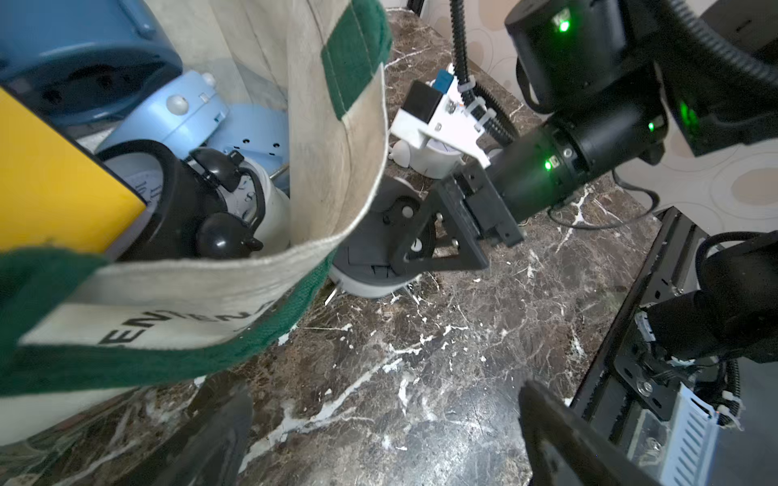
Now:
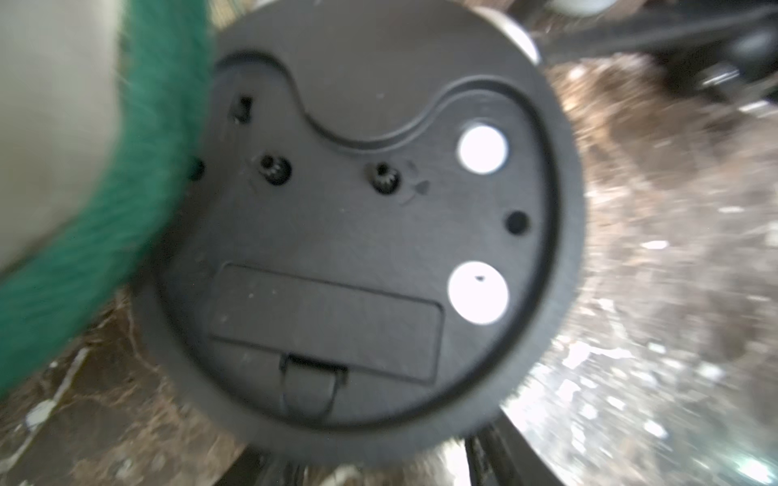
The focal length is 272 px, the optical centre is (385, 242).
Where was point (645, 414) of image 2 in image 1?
[479, 352]
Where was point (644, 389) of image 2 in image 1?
[478, 341]
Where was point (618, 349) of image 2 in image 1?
[465, 325]
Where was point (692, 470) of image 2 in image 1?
[501, 373]
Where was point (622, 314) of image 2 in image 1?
[466, 310]
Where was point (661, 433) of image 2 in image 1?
[487, 359]
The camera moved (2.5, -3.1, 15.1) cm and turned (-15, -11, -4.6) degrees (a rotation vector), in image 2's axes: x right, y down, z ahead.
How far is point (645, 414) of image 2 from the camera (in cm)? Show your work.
Same point in image 1: (479, 352)
Lens distortion: small, but non-square pixels can throw off triangulation
Depth ≈ 12.4 cm
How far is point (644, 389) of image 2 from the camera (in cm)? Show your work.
Same point in image 1: (478, 341)
Lens distortion: small, but non-square pixels can throw off triangulation
Depth ≈ 12.6 cm
